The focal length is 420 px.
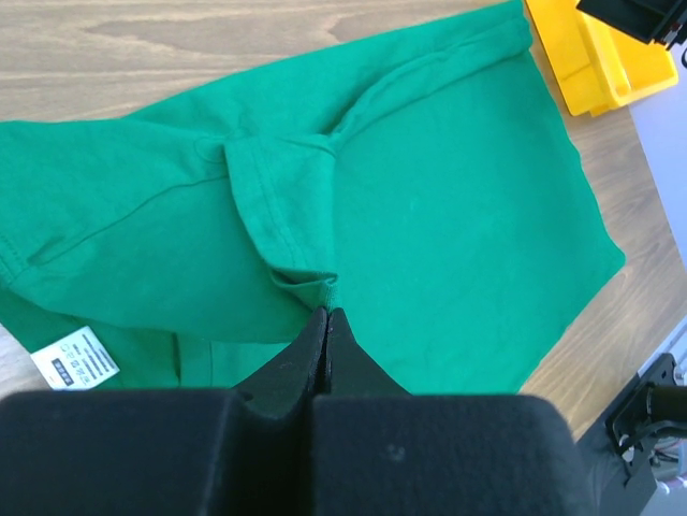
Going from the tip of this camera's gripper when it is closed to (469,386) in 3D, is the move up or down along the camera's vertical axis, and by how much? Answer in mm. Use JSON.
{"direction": "down", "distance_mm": 95}

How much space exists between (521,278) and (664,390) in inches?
10.10

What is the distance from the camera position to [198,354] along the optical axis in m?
0.258

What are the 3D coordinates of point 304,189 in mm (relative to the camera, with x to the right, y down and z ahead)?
(-30, -53, 302)

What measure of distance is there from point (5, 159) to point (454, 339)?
345 mm

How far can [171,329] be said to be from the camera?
9.74 inches

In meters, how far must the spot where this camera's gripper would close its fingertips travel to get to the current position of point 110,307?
0.154

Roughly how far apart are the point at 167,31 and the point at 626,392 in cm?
62.8

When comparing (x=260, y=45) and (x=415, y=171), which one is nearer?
(x=260, y=45)

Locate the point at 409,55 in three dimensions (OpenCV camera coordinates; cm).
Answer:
(6.3, -20.8, 41.6)

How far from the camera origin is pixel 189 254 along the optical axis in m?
0.261

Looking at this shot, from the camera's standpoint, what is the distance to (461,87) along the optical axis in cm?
45.1

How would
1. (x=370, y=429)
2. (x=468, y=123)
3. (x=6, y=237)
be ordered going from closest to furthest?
(x=370, y=429), (x=6, y=237), (x=468, y=123)

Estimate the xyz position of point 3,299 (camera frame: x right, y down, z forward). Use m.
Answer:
(-0.174, 0.018, 0.210)

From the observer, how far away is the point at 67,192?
0.233 meters

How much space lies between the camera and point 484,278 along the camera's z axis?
16.36 inches

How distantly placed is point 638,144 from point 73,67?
781mm

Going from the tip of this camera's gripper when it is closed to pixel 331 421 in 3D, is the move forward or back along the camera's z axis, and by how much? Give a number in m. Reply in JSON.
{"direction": "back", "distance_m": 0.117}

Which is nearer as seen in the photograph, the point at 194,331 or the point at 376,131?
the point at 194,331

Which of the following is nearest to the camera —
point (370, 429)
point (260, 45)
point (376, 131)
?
point (370, 429)

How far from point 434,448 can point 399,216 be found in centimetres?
34.6

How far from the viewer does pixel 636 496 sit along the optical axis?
49.7cm

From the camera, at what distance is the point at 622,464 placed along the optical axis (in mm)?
492

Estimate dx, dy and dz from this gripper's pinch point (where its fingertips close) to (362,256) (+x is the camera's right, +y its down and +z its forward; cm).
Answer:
(1.8, -2.2, 19.2)

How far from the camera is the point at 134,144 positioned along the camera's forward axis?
25.5 centimetres

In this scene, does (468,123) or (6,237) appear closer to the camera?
(6,237)
